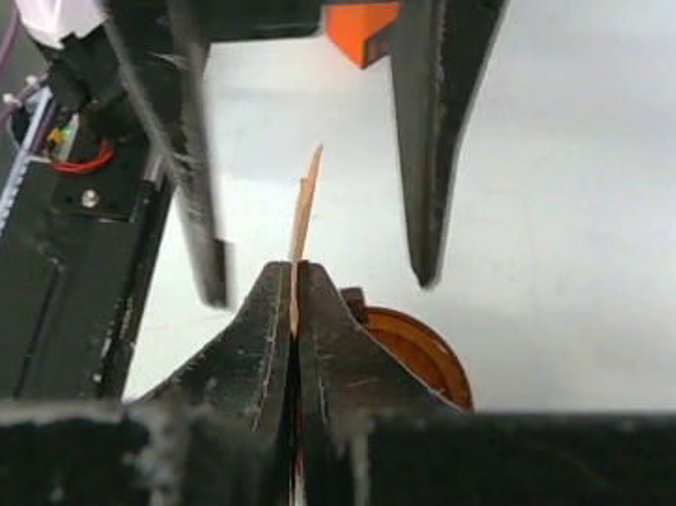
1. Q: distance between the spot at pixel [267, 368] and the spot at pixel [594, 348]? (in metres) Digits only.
0.526
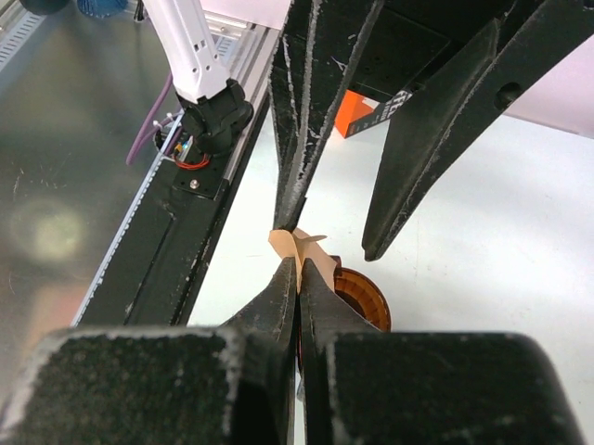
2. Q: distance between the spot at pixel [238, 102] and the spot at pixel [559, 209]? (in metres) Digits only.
0.578
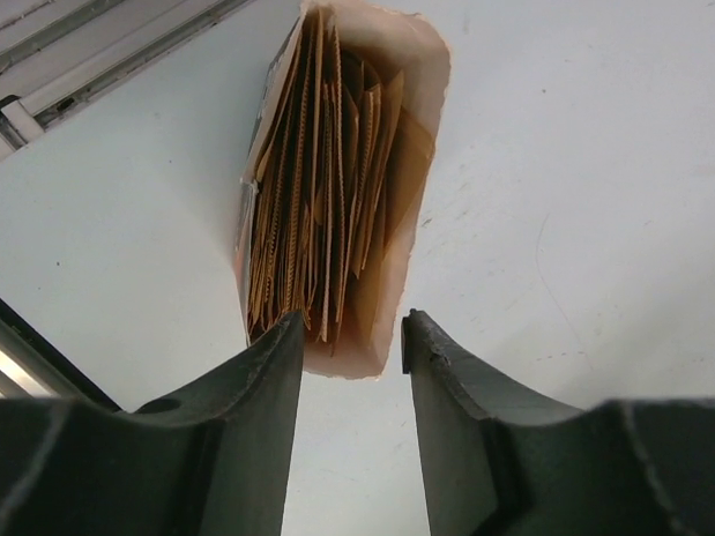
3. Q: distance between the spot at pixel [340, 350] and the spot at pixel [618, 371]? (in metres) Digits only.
0.351
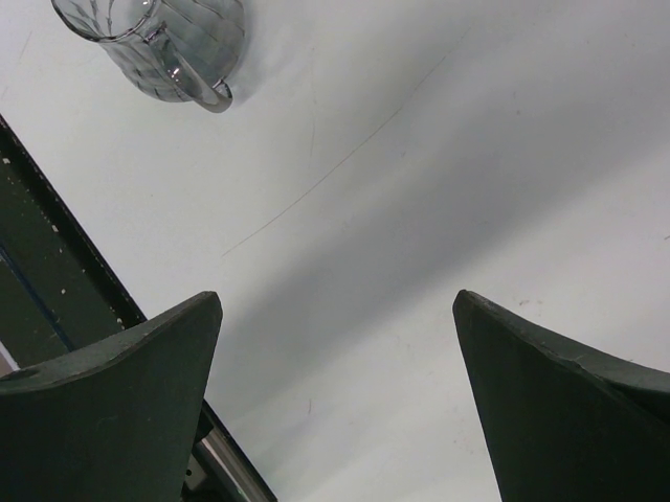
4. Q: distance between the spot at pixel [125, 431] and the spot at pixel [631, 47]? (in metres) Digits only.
0.355
